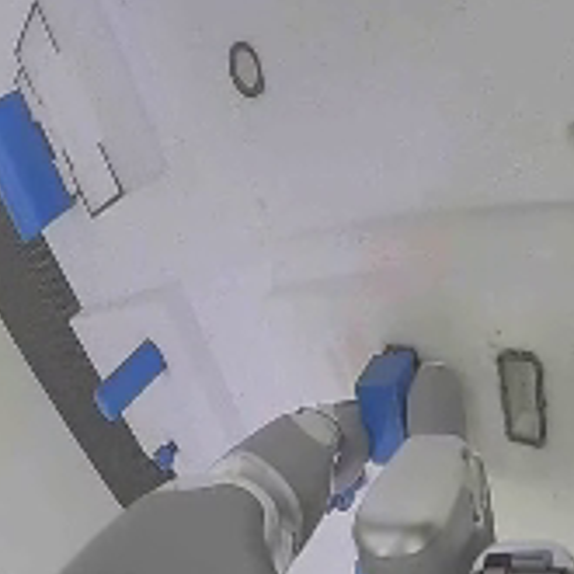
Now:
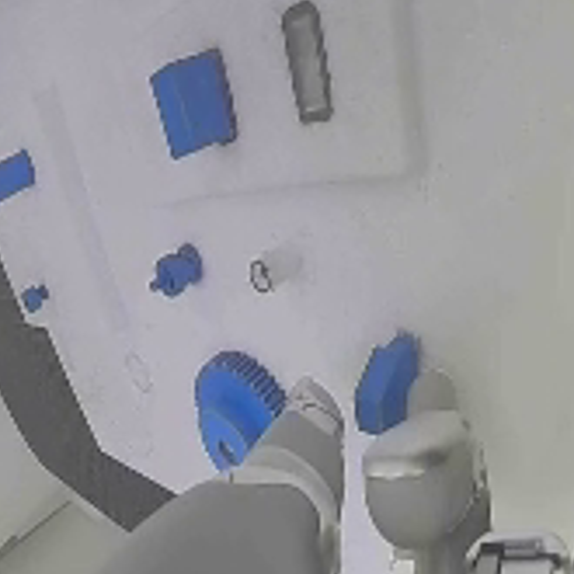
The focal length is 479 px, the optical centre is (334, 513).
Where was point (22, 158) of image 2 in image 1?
[149, 348]
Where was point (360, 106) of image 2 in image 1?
out of view
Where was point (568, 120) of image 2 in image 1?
out of view
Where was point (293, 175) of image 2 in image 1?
[495, 470]
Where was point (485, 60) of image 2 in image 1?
out of view
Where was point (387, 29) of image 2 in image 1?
out of view
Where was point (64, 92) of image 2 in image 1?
[194, 292]
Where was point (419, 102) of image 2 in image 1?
out of view
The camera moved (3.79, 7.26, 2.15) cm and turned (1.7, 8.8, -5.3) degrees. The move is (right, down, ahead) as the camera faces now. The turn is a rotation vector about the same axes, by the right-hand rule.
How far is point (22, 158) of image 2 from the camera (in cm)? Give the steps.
Same point in image 1: (149, 348)
Lens distortion: too large to triangulate
Estimated depth ≈ 17.9 cm
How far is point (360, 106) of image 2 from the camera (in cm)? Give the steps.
Same point in image 1: out of view, so can't triangulate
Estimated depth ≈ 9.9 cm
